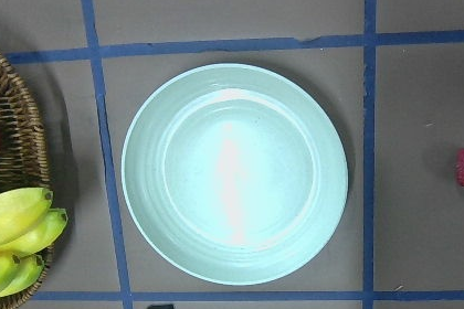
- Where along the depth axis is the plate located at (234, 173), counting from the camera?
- 18 in or so.
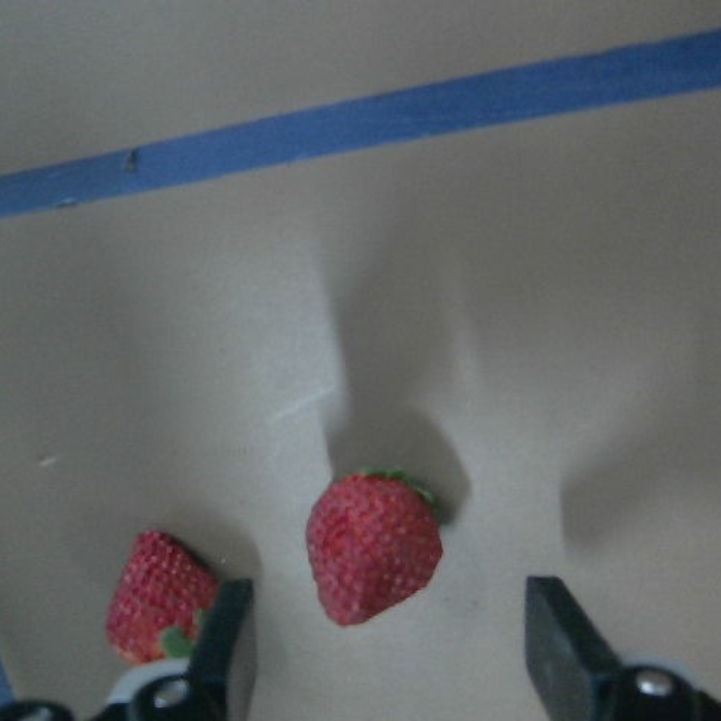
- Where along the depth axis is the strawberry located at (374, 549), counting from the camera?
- 6 in or so.
